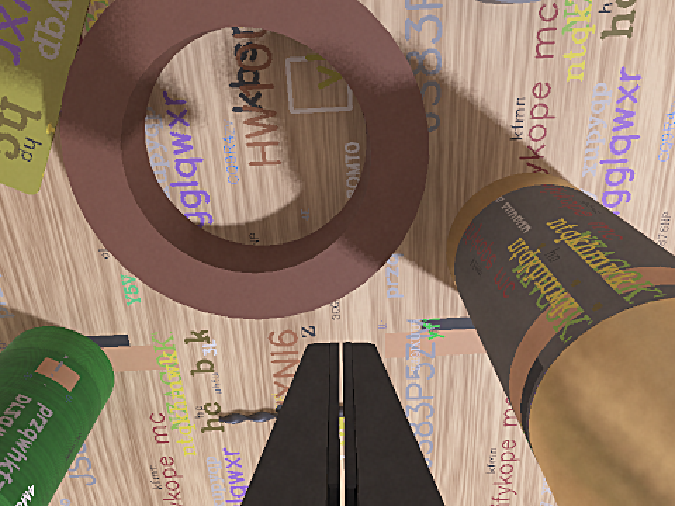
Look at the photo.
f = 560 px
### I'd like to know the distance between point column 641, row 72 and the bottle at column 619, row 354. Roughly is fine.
12cm

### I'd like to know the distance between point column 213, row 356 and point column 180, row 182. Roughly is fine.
7cm

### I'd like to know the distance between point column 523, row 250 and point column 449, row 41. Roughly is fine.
7cm

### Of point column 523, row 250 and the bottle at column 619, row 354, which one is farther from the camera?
point column 523, row 250

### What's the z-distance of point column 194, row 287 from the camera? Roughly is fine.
19cm

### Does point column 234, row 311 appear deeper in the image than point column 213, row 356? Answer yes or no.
no

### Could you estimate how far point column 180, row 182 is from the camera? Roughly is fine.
20cm

